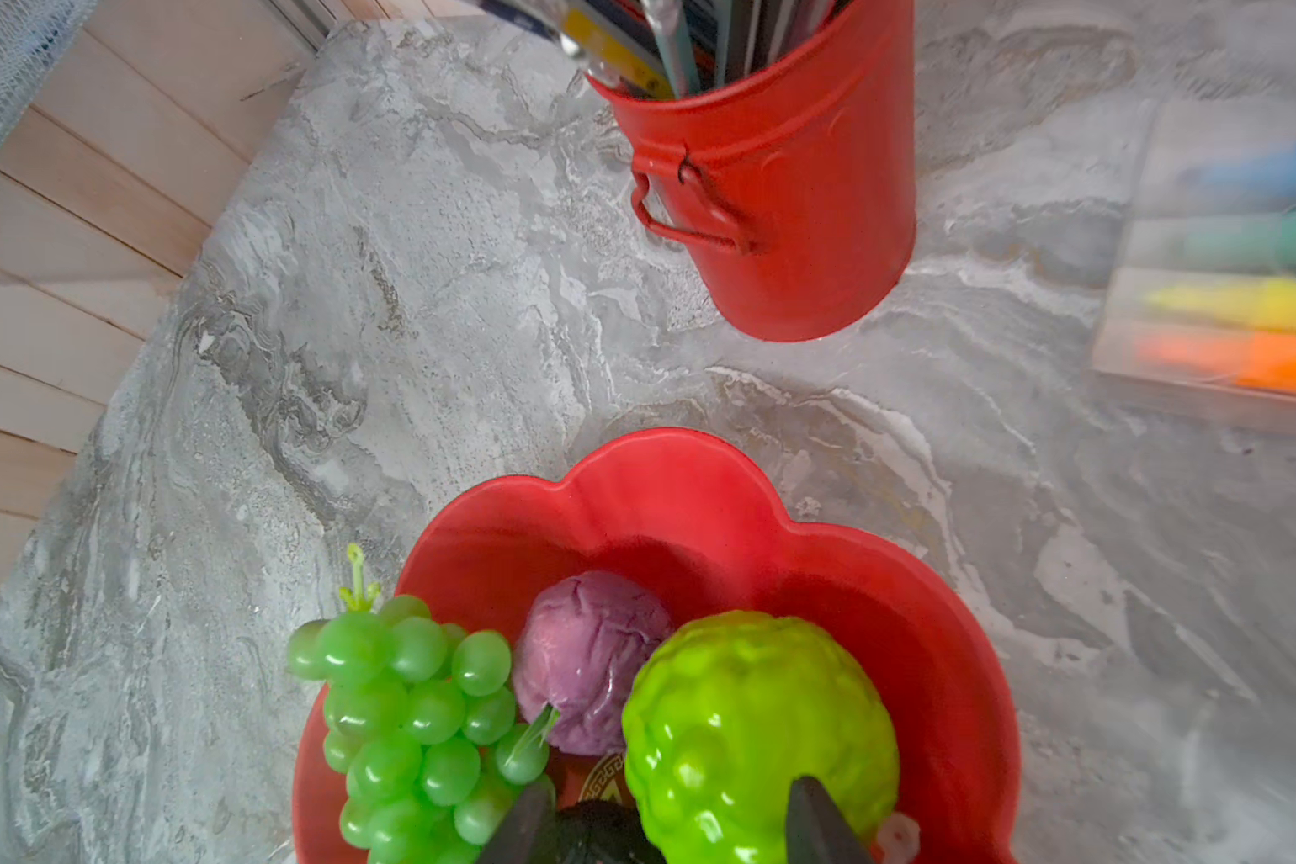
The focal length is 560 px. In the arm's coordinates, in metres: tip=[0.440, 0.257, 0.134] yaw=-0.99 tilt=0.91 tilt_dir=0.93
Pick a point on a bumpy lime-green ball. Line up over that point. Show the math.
Bumpy lime-green ball: pixel (756, 707)
Where the gripper would land: (731, 787)
Error right in the picture ~ 0.006 m
Error up in the picture ~ 0.016 m
Picture right, in the arm's axes = (cos(yaw), sin(yaw)) = (cos(-0.99), sin(-0.99)) = (0.549, -0.836)
Picture up, in the arm's axes = (-sin(yaw), cos(yaw)) = (0.836, 0.549)
Move = error right * picture right + error up * picture up = 0.006 * (0.549, -0.836) + 0.016 * (0.836, 0.549) = (0.017, 0.004) m
Target = tip + move = (0.440, 0.257) + (0.017, 0.004) = (0.457, 0.261) m
Length of the move = sqrt(0.017**2 + 0.004**2) = 0.017 m
Already lined up (within 0.02 m)? 0.017 < 0.02, so yes
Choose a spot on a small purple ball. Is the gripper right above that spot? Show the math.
Small purple ball: pixel (598, 623)
Where the gripper would land: (731, 787)
Error right in the picture ~ -0.048 m
Error up in the picture ~ 0.041 m
Picture right, in the arm's axes = (cos(yaw), sin(yaw)) = (cos(-0.99), sin(-0.99)) = (0.549, -0.836)
Picture up, in the arm's axes = (-sin(yaw), cos(yaw)) = (0.836, 0.549)
Move = error right * picture right + error up * picture up = -0.048 * (0.549, -0.836) + 0.041 * (0.836, 0.549) = (0.008, 0.063) m
Target = tip + move = (0.440, 0.257) + (0.008, 0.063) = (0.448, 0.320) m
Length of the move = sqrt(0.008**2 + 0.063**2) = 0.064 m
Lined up (within 0.02 m)? 0.064 >= 0.02, so no
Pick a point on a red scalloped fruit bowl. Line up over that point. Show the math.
Red scalloped fruit bowl: pixel (666, 511)
Where the gripper would land: (731, 787)
Error right in the picture ~ -0.032 m
Error up in the picture ~ 0.080 m
Picture right, in the arm's axes = (cos(yaw), sin(yaw)) = (cos(-0.99), sin(-0.99)) = (0.549, -0.836)
Picture up, in the arm's axes = (-sin(yaw), cos(yaw)) = (0.836, 0.549)
Move = error right * picture right + error up * picture up = -0.032 * (0.549, -0.836) + 0.080 * (0.836, 0.549) = (0.049, 0.071) m
Target = tip + move = (0.440, 0.257) + (0.049, 0.071) = (0.489, 0.328) m
Length of the move = sqrt(0.049**2 + 0.071**2) = 0.086 m
Already lined up (within 0.02 m)? 0.086 >= 0.02, so no
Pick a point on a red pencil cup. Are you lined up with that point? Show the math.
Red pencil cup: pixel (778, 161)
Where the gripper would land: (731, 787)
Error right in the picture ~ 0.028 m
Error up in the picture ~ 0.152 m
Picture right, in the arm's axes = (cos(yaw), sin(yaw)) = (cos(-0.99), sin(-0.99)) = (0.549, -0.836)
Picture up, in the arm's axes = (-sin(yaw), cos(yaw)) = (0.836, 0.549)
Move = error right * picture right + error up * picture up = 0.028 * (0.549, -0.836) + 0.152 * (0.836, 0.549) = (0.142, 0.060) m
Target = tip + move = (0.440, 0.257) + (0.142, 0.060) = (0.582, 0.317) m
Length of the move = sqrt(0.142**2 + 0.060**2) = 0.154 m
Lined up (within 0.02 m)? 0.154 >= 0.02, so no
